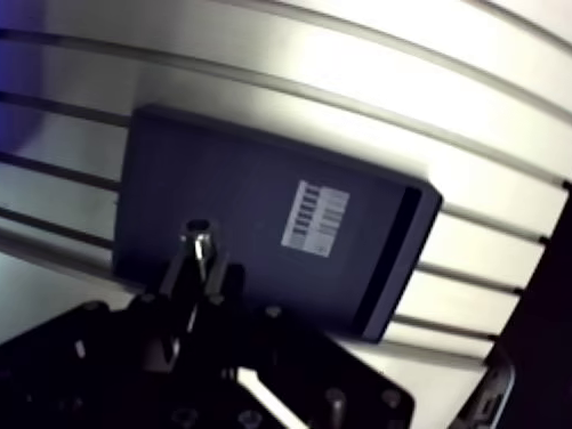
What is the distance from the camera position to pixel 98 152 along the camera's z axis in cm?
30.0

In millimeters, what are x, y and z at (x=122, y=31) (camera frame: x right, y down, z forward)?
(-112, -127, 269)

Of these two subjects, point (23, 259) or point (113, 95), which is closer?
point (113, 95)

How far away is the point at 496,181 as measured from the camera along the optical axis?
30.3 cm

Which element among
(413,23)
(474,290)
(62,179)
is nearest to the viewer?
(413,23)

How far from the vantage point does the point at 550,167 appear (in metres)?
0.296

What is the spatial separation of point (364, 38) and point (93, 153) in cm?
21.0

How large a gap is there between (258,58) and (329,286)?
0.173 meters

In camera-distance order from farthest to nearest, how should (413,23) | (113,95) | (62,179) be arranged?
1. (62,179)
2. (113,95)
3. (413,23)

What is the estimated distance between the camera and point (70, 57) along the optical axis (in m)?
0.274

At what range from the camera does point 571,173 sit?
0.978 feet

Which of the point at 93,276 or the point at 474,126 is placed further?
the point at 93,276

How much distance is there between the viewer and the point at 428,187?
27.9 cm

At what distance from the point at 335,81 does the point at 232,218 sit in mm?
119

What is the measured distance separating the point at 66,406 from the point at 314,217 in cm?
24.2

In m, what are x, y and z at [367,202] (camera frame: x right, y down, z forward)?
(0.057, -0.008, 0.304)

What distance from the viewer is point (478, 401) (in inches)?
14.57

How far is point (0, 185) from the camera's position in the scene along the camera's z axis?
310 mm

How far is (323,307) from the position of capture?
1.098 ft

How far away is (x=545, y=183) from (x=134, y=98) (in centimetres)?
31.6

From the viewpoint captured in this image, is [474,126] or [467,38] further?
[474,126]

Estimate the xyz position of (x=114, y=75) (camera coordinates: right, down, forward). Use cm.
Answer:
(-11.9, -9.8, 27.9)

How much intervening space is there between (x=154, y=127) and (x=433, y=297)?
0.825 feet
